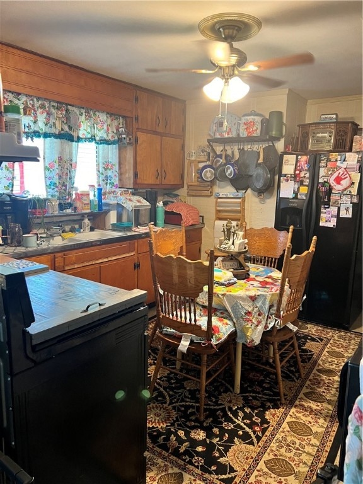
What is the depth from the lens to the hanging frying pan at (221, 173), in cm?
453.1
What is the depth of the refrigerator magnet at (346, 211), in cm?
350.4
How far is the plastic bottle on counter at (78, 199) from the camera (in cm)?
368.6
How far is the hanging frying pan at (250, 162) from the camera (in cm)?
426.6
